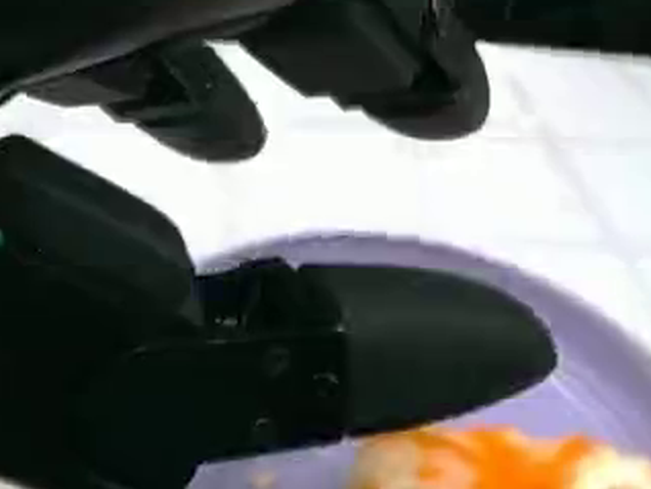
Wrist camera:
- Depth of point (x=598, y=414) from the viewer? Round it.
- 28 cm.
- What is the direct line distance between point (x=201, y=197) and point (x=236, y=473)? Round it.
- 15 cm.
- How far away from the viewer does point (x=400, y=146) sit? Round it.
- 42 cm.
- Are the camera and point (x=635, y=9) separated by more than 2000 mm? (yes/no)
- No.
